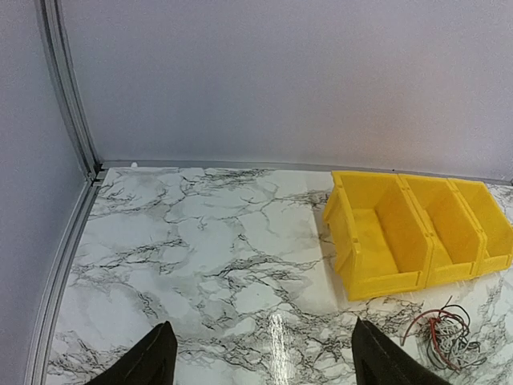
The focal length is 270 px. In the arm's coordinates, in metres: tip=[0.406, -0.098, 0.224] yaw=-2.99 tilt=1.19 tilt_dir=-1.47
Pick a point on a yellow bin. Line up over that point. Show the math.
Yellow bin: pixel (383, 244)
Going straight down, the gripper lands at: (240, 382)
Offset right in the image ≈ 0.218 m
Offset up in the image ≈ 0.193 m
Image right, in the arm's axes = (cos(yaw), sin(yaw)) = (cos(-2.99), sin(-2.99)) = (-0.989, -0.151)
Image up, in the arm's axes = (-sin(yaw), cos(yaw)) = (0.151, -0.989)
Move = offset right · image right + offset up · image up = 0.218 · (-0.989, -0.151) + 0.193 · (0.151, -0.989) = (-0.186, -0.224) m
New position = tip + move = (0.406, -0.098) + (-0.186, -0.224) = (0.220, -0.322) m
Length of the move = √((-0.186)² + (-0.224)²) = 0.291 m
Lined up before moving (within 0.02 m)? 0.291 ≥ 0.02, so no
